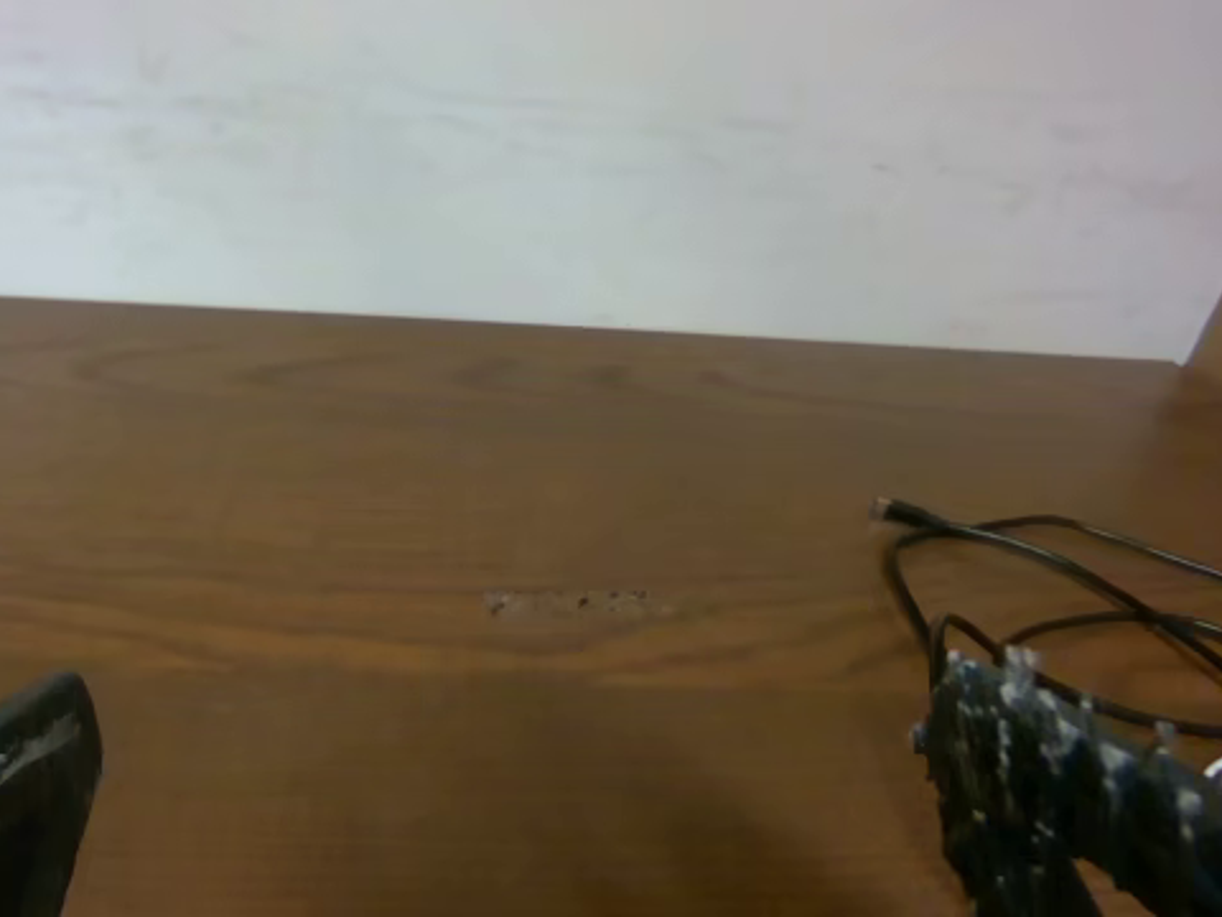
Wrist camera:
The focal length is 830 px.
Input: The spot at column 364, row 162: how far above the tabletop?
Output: 11.0 cm
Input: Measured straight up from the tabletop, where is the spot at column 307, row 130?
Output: 12.8 cm
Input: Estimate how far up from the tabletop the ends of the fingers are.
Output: 16.8 cm
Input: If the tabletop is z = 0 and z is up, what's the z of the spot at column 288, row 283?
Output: 2.3 cm
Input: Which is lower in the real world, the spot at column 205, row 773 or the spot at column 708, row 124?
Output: the spot at column 205, row 773
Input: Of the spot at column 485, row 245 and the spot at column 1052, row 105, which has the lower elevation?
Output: the spot at column 485, row 245
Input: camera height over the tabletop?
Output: 24.8 cm
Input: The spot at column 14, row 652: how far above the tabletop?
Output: 0.0 cm
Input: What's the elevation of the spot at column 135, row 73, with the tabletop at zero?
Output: 15.6 cm
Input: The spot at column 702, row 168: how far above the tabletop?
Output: 12.0 cm
